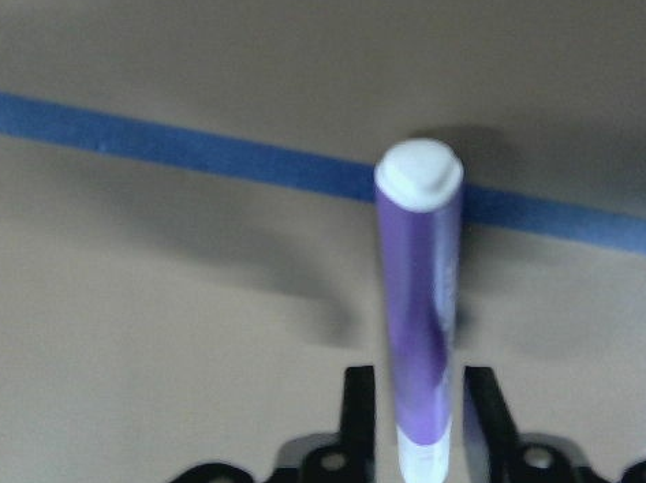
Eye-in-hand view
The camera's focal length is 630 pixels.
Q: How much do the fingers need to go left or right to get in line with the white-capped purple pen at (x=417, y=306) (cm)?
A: 0.4 cm left
